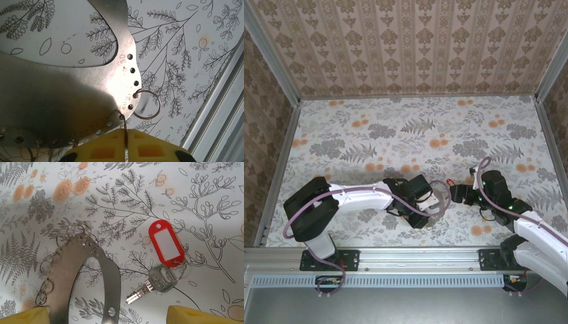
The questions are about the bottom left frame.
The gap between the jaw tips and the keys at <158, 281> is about 82 millimeters.
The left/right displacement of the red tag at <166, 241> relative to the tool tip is 57 millimeters to the right.
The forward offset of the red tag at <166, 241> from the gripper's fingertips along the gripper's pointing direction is 82 millimeters.
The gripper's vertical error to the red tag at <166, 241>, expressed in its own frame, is 8 millimeters up.
